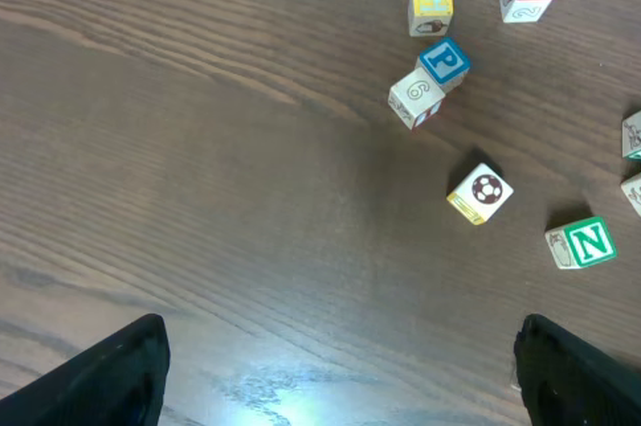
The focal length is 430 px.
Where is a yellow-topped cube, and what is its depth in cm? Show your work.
Location: (431, 1)
Opposite edges: (408, 9), (452, 9)
Span in pixels = 452 - 408 = 44 px
Physical span ≈ 3.4 cm
Distance from the camera = focal length * physical span / span in pixels = 430 * 3.4 / 44 = 33.2 cm
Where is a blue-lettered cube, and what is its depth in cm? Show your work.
Location: (445, 61)
Opposite edges: (429, 48), (461, 80)
Span in pixels = sqrt((461 - 429)^2 + (80 - 48)^2) = 45 px
Physical span ≈ 3.5 cm
Distance from the camera = focal length * physical span / span in pixels = 430 * 3.5 / 45 = 33.4 cm
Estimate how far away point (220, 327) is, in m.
0.32
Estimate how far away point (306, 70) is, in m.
0.36
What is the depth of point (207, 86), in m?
0.36
